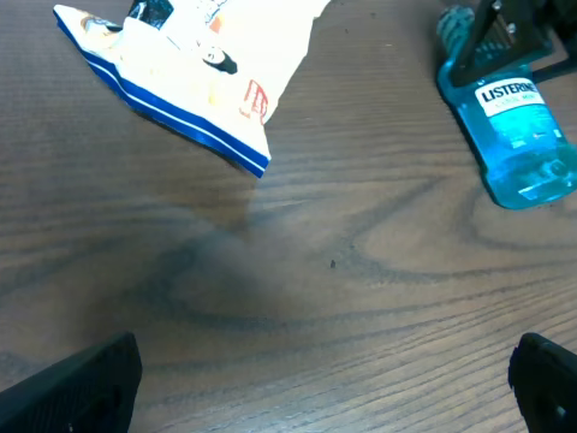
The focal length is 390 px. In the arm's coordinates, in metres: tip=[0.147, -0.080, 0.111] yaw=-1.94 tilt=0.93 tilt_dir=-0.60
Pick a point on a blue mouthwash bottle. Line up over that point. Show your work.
Blue mouthwash bottle: at (535, 168)
Going straight down, the gripper lands at: (254, 378)
Gap right in the picture ≈ 0.178 m
Gap up in the picture ≈ 0.136 m
Picture right, in the arm's axes = (cos(yaw), sin(yaw)) = (cos(-1.94), sin(-1.94)) = (-0.361, -0.933)
Picture up, in the arm's axes = (-sin(yaw), cos(yaw)) = (0.933, -0.361)
Move = gap right × picture right + gap up × picture up = 0.178 × (-0.361, -0.933) + 0.136 × (0.933, -0.361) = (0.063, -0.215) m
New position = tip + move = (0.147, -0.080) + (0.063, -0.215) = (0.210, -0.295) m
Distance to move = √(0.063² + (-0.215)²) = 0.224 m
Already lined up (within 0.02 m)? 0.224 ≥ 0.02, so no
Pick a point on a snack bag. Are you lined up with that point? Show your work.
Snack bag: at (198, 59)
Going straight down, the gripper lands at: (254, 378)
Gap right in the picture ≈ -0.049 m
Gap up in the picture ≈ 0.152 m
Picture right, in the arm's axes = (cos(yaw), sin(yaw)) = (cos(-1.94), sin(-1.94)) = (-0.361, -0.933)
Picture up, in the arm's axes = (-sin(yaw), cos(yaw)) = (0.933, -0.361)
Move = gap right × picture right + gap up × picture up = -0.049 × (-0.361, -0.933) + 0.152 × (0.933, -0.361) = (0.160, -0.009) m
New position = tip + move = (0.147, -0.080) + (0.160, -0.009) = (0.307, -0.089) m
Distance to move = √(0.160² + (-0.009)²) = 0.160 m
Lined up (within 0.02 m)? 0.160 ≥ 0.02, so no
